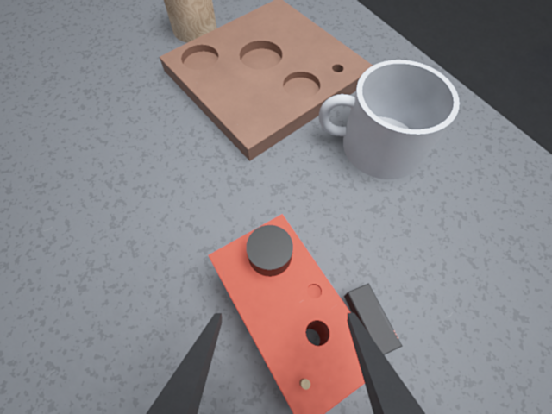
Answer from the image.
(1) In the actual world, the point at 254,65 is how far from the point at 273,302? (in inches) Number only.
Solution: 11.7
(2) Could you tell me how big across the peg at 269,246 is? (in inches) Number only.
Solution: 1.3
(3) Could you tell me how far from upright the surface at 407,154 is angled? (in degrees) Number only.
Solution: 1
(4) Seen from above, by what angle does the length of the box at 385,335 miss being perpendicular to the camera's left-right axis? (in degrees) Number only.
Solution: 22
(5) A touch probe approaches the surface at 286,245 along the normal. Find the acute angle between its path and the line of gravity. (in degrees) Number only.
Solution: 0
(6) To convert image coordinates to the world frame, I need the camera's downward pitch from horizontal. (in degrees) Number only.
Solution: 63
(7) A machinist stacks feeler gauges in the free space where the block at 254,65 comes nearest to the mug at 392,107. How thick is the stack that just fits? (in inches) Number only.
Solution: 1.0
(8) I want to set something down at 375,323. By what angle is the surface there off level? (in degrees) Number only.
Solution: 0
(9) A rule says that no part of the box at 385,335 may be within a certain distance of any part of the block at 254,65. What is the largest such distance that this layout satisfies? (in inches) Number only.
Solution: 6.5
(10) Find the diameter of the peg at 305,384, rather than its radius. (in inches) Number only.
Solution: 0.2
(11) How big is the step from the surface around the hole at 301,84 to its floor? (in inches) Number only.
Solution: 0.4
